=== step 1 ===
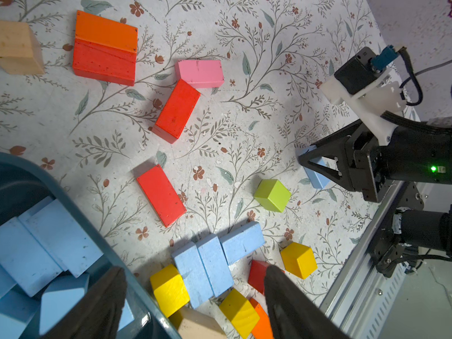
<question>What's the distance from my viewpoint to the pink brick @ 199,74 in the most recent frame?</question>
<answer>22.7 cm</answer>
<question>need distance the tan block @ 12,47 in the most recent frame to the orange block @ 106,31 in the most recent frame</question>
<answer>8.0 cm</answer>
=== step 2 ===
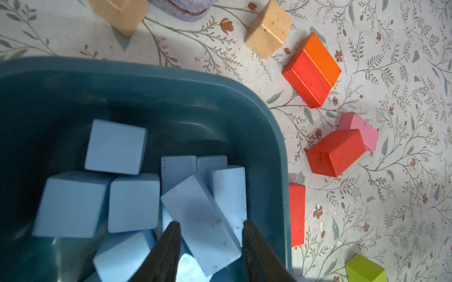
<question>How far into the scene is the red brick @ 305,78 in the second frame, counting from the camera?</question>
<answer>17.0 cm</answer>
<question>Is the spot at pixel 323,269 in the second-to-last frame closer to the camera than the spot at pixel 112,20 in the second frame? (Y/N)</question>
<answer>N</answer>
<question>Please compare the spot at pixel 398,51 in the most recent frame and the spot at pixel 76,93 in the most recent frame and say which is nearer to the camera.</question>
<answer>The spot at pixel 76,93 in the most recent frame</answer>
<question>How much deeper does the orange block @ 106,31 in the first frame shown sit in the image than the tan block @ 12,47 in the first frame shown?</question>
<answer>4.7 cm</answer>
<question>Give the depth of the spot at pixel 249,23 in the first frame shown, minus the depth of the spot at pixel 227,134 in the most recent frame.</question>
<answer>13.9 cm</answer>
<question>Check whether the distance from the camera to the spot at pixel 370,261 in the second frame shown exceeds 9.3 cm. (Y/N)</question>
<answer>Y</answer>
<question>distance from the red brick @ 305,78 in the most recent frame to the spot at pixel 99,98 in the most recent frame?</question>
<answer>18.7 cm</answer>
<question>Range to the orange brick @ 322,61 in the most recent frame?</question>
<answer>17.7 cm</answer>
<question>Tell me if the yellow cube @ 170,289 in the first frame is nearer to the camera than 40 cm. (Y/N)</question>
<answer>Y</answer>
